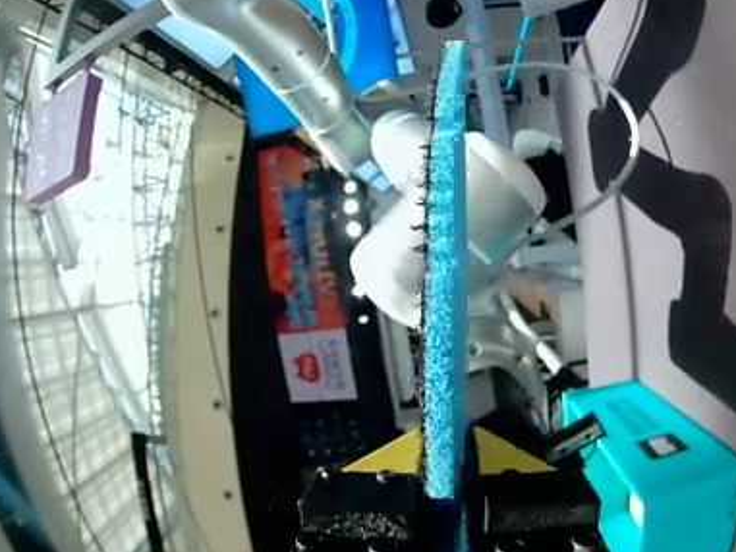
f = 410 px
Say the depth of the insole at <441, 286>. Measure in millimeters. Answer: 87
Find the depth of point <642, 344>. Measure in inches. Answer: 22.2
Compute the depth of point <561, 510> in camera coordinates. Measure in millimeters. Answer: 67
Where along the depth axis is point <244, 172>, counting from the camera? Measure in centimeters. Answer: 625.0
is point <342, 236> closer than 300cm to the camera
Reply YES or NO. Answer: NO
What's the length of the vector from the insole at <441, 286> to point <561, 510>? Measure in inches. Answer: 2.2
